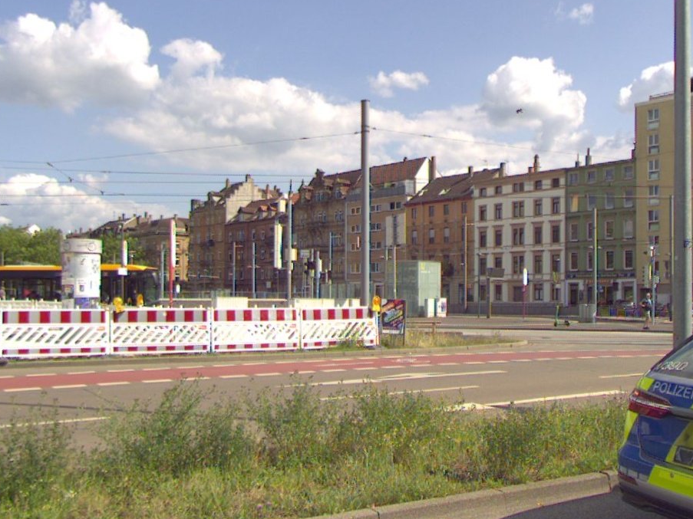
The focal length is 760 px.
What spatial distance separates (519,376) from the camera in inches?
515

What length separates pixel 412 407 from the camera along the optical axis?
24.7 feet

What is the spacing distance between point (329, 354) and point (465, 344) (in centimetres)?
458

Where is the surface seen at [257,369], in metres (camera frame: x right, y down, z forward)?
(-1.59, 1.92, 13.58)

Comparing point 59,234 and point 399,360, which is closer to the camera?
point 399,360

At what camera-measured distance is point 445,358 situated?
15.9 metres

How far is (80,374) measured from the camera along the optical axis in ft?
41.7

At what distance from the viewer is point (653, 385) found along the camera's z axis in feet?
13.2

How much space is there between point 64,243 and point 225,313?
6683 mm

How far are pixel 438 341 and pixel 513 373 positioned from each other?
6334mm

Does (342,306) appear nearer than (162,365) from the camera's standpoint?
No

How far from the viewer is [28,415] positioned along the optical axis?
30.0ft

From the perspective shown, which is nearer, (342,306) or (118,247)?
(342,306)

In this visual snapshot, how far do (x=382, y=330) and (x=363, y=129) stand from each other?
6.40 meters

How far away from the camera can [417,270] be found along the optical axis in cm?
5731

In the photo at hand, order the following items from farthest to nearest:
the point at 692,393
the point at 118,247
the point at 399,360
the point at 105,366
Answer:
the point at 118,247 → the point at 399,360 → the point at 105,366 → the point at 692,393

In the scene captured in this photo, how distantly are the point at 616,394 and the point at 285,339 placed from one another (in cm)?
1404

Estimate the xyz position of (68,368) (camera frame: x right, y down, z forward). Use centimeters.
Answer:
(-502, 191, 1384)

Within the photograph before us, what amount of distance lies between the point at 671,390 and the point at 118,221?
34114mm

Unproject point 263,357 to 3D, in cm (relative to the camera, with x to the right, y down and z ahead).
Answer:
(-173, 198, 1582)

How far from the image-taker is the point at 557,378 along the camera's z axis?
12.8 m

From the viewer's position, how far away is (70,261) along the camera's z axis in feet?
69.7

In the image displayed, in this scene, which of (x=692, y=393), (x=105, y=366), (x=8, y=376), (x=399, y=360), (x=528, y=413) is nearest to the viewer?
(x=692, y=393)
